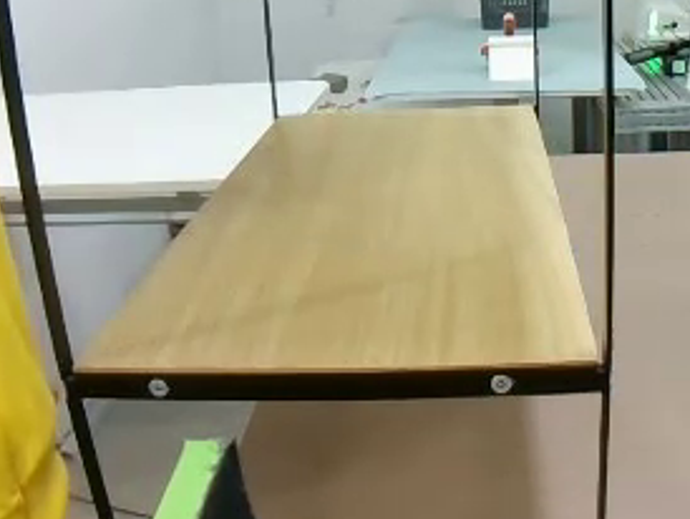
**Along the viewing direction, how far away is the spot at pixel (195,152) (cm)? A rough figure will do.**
The depth is 126 cm.

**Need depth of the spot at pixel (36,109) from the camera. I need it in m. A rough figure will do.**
1.64 m.

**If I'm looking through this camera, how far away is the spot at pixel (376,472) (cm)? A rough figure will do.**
53 cm.

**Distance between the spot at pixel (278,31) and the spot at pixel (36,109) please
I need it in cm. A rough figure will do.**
About 204 cm apart.

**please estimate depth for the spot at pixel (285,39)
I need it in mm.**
The spot at pixel (285,39) sits about 3561 mm away.

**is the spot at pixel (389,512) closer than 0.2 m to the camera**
No.

